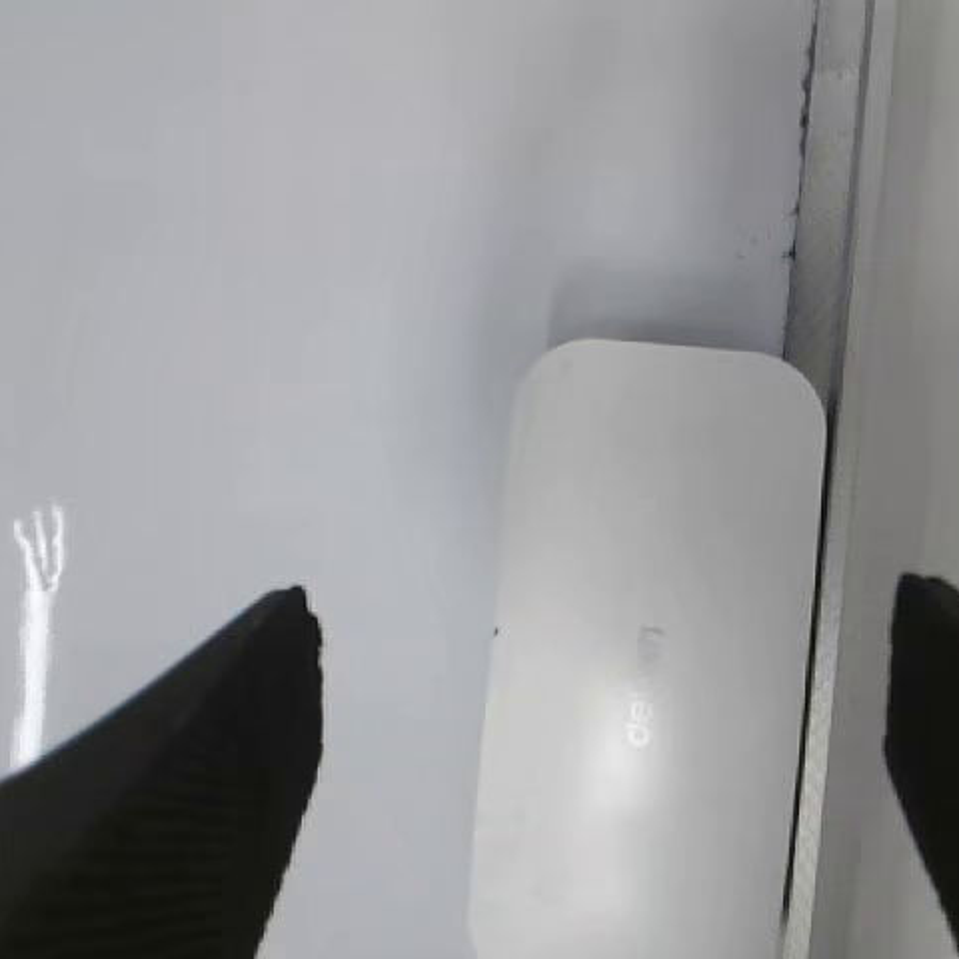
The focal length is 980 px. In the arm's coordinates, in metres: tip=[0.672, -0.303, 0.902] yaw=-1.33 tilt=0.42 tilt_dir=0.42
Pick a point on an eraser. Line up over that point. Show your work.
Eraser: pixel (652, 658)
Where the gripper would land: (625, 554)
Offset right in the picture ≈ 0.006 m
Offset up in the picture ≈ -0.022 m
Picture right, in the arm's axes = (cos(yaw), sin(yaw)) = (cos(-1.33), sin(-1.33)) = (0.238, -0.971)
Picture up, in the arm's axes = (-sin(yaw), cos(yaw)) = (0.971, 0.238)
Move = offset right * picture right + offset up * picture up = 0.006 * (0.238, -0.971) + (-0.022) * (0.971, 0.238) = (-0.020, -0.011) m
Target = tip + move = (0.672, -0.303) + (-0.020, -0.011) = (0.652, -0.314) m
Distance to move = sqrt((-0.020)^2 + (-0.011)^2) = 0.023 m
Lined up to begin with (within 0.02 m)? 0.023 >= 0.02, so no
